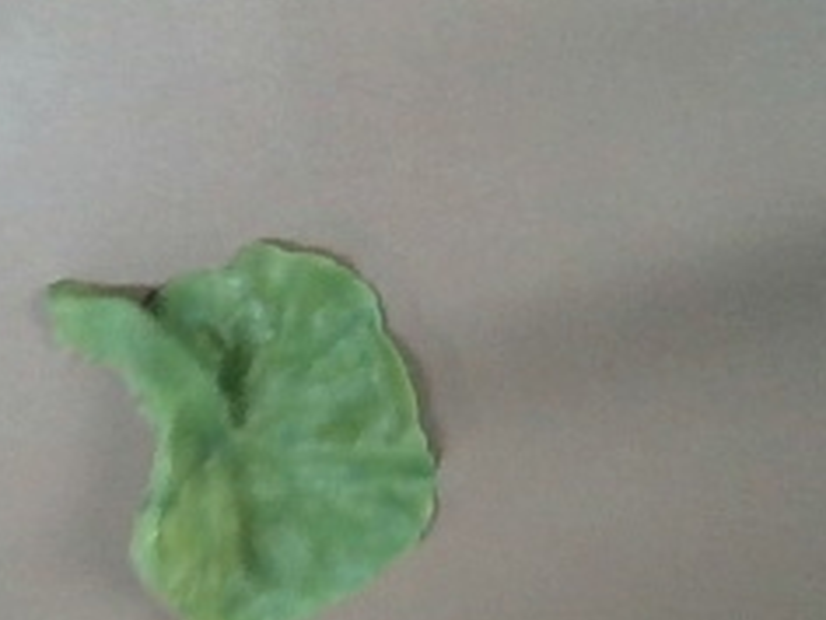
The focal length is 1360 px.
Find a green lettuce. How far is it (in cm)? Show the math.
Pixel: (288, 485)
Endpoints: (204, 271), (317, 606)
Size in pixels = √((317 - 204)² + (606 - 271)²) = 354 px
Actual size ≈ 10.6 cm
Depth = focal length × actual size / size in pixels = 1360 × 10.6 / 354 = 40.7 cm
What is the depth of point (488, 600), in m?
0.40
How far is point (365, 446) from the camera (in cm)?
39.3
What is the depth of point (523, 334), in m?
0.39
